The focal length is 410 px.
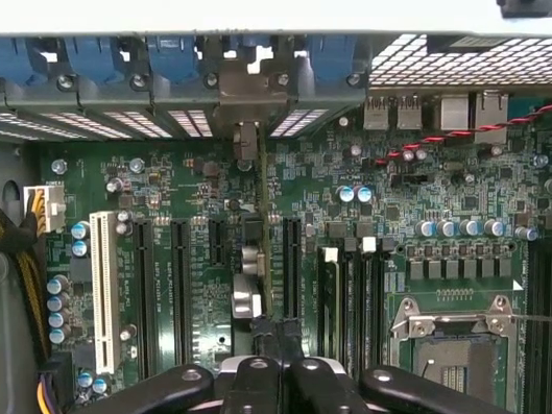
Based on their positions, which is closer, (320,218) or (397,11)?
(397,11)

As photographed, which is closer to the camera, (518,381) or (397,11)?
(397,11)

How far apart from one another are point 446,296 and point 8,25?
241 mm

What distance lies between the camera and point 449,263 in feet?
0.773

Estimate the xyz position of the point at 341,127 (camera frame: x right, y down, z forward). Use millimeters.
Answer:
(36, -44, 229)

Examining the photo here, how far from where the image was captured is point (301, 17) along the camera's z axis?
7.6 centimetres

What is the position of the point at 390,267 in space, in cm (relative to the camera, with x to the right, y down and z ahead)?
(6.5, 3.5, 23.9)

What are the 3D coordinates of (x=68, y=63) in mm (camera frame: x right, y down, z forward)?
(-58, -40, 110)

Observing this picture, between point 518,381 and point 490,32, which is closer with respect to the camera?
point 490,32

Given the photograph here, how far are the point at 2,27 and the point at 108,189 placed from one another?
145 mm

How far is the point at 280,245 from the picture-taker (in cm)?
23.0

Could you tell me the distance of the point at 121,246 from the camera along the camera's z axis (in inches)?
8.69

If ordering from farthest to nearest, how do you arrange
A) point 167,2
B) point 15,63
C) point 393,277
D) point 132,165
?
point 393,277 → point 132,165 → point 15,63 → point 167,2

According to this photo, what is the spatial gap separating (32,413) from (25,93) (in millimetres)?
186

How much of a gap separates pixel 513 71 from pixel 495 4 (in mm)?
111

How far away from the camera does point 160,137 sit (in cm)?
20.8

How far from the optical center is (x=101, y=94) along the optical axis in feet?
0.369

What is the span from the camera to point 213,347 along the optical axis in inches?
9.07

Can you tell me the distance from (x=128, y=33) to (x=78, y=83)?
0.045 metres

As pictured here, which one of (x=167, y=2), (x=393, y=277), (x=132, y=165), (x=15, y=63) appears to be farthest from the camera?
(x=393, y=277)

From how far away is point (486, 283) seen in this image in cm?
24.6

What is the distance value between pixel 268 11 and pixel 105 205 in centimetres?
17.4

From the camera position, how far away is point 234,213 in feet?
0.745
